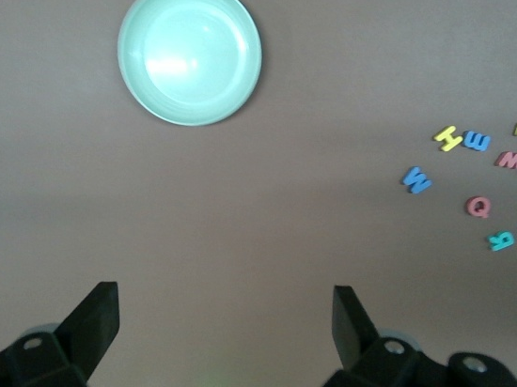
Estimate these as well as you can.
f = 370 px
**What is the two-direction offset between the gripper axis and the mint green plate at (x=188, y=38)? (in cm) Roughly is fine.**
left 8, up 21

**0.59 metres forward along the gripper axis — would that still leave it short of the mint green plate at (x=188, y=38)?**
no

